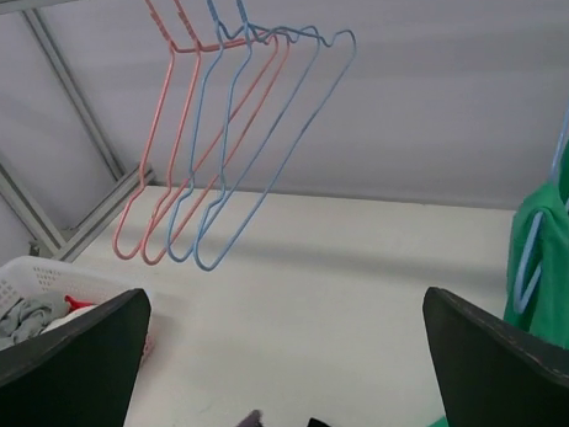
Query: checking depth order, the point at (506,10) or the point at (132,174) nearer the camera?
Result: point at (506,10)
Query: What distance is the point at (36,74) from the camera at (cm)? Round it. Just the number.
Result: 99
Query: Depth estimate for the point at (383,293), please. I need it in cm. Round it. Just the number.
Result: 73
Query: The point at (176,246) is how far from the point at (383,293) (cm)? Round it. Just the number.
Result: 42
